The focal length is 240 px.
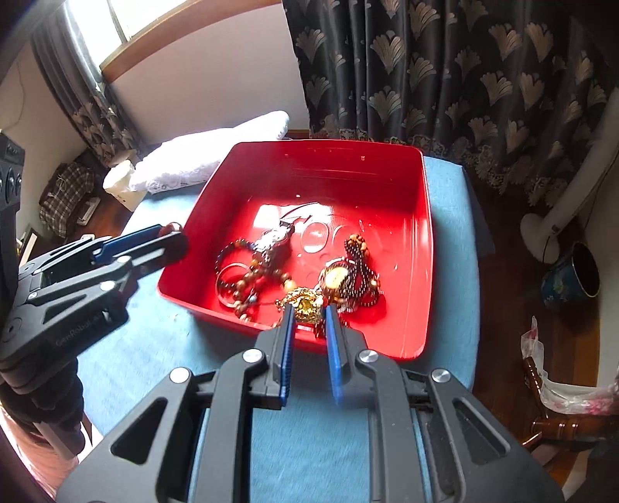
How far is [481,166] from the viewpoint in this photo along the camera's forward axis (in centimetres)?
76.1

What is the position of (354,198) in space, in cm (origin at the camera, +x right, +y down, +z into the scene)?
(5.7, -7.2, 29.9)

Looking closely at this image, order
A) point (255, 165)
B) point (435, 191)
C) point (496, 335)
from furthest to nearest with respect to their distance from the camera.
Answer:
point (496, 335), point (255, 165), point (435, 191)

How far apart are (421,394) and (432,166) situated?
334 millimetres

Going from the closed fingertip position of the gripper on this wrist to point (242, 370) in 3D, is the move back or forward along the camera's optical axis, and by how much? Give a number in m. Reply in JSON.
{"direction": "back", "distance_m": 0.060}

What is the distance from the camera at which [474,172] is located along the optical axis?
82.4cm

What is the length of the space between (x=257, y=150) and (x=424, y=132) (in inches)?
27.56

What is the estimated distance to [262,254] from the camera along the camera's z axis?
0.819ft

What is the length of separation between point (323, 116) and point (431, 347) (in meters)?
0.910

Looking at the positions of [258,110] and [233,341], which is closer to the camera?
[233,341]

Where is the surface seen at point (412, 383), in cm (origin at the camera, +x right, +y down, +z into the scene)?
(3.5, 4.5, 6.8)

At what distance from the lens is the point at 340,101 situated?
69.1cm

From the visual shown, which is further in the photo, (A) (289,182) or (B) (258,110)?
(B) (258,110)

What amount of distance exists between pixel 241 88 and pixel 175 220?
0.893m

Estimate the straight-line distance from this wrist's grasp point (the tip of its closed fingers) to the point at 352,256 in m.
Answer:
0.128

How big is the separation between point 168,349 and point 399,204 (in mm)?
343

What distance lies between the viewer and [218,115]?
3.359 ft

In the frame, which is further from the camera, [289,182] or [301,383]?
[289,182]

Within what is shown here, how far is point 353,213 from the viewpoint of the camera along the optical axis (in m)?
0.289

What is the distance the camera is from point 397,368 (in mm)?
70

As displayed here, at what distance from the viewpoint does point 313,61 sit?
0.641 metres

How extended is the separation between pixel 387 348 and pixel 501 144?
892mm

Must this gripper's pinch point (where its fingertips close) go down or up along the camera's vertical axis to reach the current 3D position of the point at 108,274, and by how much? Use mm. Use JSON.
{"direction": "up", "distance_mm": 27}

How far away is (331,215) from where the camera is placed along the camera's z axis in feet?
0.960

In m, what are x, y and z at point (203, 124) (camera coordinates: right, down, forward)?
(-0.599, -0.723, 1.091)

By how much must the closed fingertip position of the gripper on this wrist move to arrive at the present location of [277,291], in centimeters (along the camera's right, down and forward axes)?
(-3.7, 0.4, 12.5)

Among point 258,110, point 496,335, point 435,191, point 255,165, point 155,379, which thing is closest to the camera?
point 155,379
